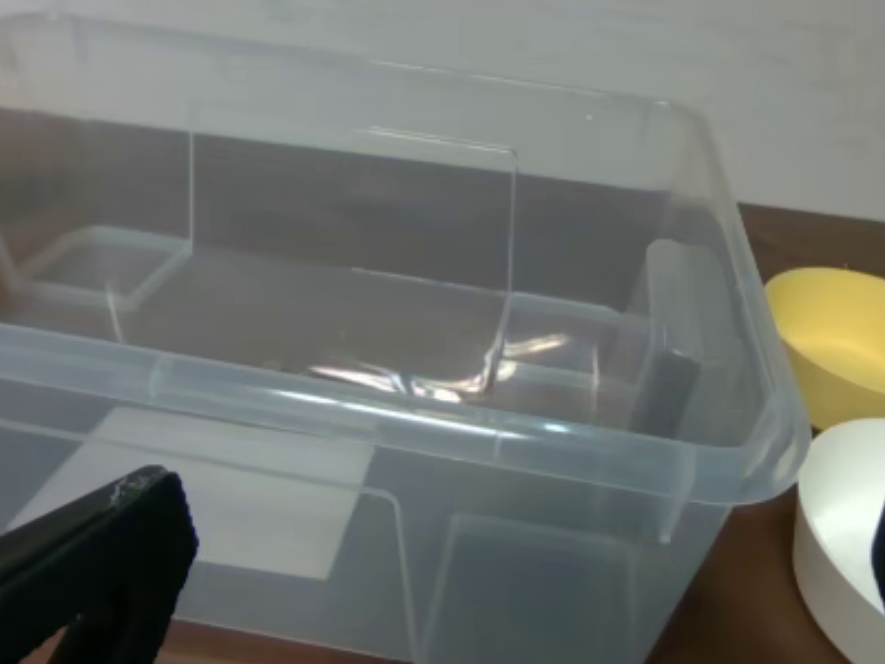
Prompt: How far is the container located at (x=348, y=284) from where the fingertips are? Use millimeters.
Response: About 348 mm

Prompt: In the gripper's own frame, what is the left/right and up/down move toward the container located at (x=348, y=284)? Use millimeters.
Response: Left: 105 mm / down: 111 mm

